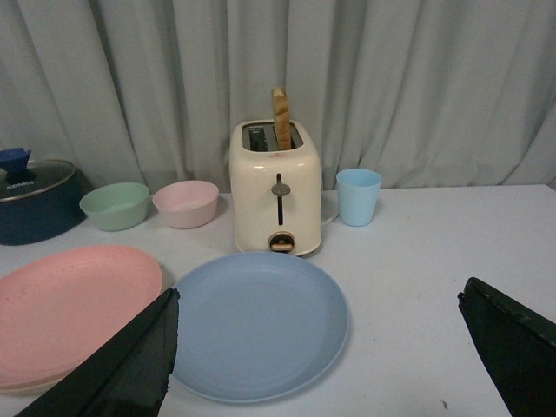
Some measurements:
[request] Give me the depth of the point at (x=139, y=236).
[reply] 60.4 cm.
[request] I'd like to know the distance between the point at (x=381, y=249) and the point at (x=3, y=279).
[reply] 54.7 cm.
[request] From the camera's point of view, how much farther is the point at (x=517, y=121) than the point at (x=74, y=314)?
[reply] 20.9 cm.
[request] does the point at (x=381, y=249) sit closer to the lens than the point at (x=277, y=157) does
True or false?
[reply] False.
